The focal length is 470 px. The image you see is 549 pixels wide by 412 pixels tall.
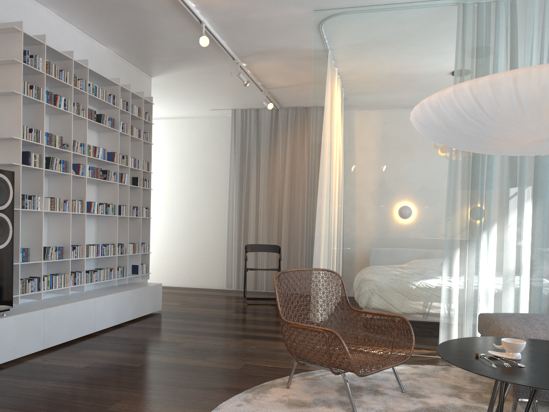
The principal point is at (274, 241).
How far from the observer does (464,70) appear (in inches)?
144

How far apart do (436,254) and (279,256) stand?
118 inches

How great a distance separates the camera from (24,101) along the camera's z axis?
3.66 meters

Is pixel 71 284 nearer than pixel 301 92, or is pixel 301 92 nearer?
pixel 71 284

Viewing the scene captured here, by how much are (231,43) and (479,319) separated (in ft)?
11.1

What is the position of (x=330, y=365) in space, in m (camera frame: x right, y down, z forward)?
(0.30, 0.66, 2.55)

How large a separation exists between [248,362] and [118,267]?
2.11 meters

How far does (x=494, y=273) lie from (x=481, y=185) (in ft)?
2.23

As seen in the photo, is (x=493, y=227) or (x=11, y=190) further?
(x=493, y=227)

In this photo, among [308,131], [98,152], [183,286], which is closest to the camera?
[98,152]

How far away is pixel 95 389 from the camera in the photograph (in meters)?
2.81

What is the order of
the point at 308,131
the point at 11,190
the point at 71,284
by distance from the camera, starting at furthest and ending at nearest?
1. the point at 308,131
2. the point at 71,284
3. the point at 11,190

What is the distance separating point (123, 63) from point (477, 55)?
3.59 metres

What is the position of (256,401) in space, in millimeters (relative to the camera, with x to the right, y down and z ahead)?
(-100, 890, 2650)

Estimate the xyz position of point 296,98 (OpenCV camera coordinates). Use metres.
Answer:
(0.30, -1.97, 6.55)

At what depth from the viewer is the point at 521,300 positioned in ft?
11.7

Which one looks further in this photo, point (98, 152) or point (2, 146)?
point (98, 152)

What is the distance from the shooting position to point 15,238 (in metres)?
3.50

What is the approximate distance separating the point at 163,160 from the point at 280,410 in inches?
238

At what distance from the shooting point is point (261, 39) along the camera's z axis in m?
4.53

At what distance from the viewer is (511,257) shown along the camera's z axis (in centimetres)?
359

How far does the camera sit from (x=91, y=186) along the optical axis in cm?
469

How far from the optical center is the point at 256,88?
6.10m
